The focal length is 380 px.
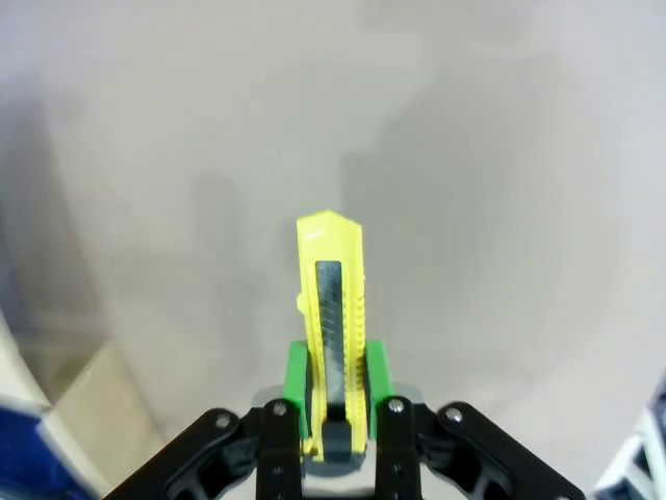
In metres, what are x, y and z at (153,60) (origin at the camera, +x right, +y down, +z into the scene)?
(-0.096, -0.105, 0.167)

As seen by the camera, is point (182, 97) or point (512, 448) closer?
point (512, 448)

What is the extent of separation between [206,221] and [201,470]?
0.481ft

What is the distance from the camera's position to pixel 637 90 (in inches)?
6.01

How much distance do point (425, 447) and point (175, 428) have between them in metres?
0.273

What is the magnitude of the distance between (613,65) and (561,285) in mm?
141

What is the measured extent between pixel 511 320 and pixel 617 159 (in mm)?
123

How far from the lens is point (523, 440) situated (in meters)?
0.280

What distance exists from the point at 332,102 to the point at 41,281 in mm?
259

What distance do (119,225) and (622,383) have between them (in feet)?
1.355

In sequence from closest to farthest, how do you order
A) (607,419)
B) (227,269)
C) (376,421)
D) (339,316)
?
(376,421), (339,316), (227,269), (607,419)

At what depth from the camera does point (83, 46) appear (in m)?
0.161

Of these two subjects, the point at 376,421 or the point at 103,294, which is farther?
the point at 103,294

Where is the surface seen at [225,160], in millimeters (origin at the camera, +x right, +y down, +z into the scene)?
(-58, -51, 191)

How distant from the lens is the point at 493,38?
153mm

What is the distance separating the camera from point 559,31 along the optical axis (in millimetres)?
146

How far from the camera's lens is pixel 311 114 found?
178mm

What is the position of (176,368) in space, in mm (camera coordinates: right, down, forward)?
(-119, 84, 262)

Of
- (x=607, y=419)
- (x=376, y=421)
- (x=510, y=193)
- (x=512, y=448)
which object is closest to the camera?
(x=512, y=448)

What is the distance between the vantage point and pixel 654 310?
8.52 inches

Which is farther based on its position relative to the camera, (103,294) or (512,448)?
(103,294)

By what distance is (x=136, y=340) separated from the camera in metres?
0.253

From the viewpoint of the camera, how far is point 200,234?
0.212 m
